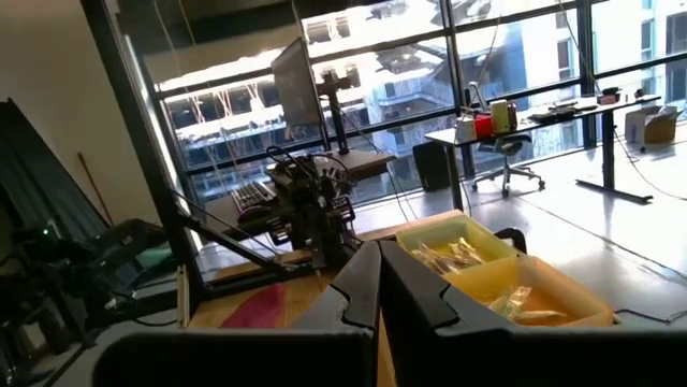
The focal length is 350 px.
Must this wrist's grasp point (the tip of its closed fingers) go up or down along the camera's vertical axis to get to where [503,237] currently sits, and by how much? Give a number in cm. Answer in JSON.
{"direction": "down", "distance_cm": 8.3}

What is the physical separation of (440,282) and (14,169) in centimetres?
346.6

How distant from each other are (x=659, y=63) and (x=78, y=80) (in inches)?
247.97

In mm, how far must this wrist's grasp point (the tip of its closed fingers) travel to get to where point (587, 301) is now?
561

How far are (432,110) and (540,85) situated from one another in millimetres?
1341

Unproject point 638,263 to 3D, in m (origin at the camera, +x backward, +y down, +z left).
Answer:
(-1.980, 0.407, -1.657)

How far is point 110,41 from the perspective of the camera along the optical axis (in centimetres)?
71.0

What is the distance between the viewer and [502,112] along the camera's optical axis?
8.181 feet

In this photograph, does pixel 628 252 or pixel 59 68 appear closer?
pixel 628 252

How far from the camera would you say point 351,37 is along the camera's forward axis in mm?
3725

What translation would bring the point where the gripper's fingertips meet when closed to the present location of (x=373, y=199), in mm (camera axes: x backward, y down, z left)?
(-4120, 56, -261)

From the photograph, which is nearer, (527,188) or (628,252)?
(628,252)

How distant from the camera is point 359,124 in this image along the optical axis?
4.018 metres

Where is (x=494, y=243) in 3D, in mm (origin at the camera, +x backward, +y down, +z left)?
(-747, 108, -310)

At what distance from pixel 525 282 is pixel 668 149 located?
169.54 inches

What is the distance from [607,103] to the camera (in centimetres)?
266.9

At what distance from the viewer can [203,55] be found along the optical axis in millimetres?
3406

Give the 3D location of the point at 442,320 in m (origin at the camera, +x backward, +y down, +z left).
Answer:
(-0.059, 0.022, -0.016)

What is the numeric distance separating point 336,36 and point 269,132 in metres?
1.254

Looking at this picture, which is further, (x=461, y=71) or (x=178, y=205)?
(x=461, y=71)

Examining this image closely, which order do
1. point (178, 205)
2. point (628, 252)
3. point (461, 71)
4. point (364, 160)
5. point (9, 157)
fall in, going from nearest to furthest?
point (178, 205) < point (364, 160) < point (628, 252) < point (9, 157) < point (461, 71)

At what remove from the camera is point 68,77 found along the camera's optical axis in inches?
124.79

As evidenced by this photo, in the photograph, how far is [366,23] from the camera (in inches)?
145.82

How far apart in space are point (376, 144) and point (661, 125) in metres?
3.197

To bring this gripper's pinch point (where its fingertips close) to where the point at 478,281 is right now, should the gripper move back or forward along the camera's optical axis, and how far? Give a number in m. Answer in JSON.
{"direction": "forward", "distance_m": 0.513}

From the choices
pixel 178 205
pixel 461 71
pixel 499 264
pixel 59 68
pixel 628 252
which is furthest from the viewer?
pixel 461 71

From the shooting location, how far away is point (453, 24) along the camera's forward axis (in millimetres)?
3777
